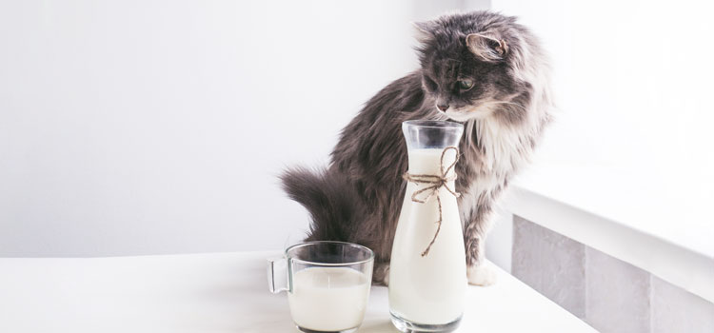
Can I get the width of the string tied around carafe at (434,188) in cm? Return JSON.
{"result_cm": 6.5}
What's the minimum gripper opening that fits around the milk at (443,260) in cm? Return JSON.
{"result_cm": 7.8}
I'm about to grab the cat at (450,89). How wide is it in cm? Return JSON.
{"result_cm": 19.5}
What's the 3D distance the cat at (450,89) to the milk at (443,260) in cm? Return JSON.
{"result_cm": 20.8}
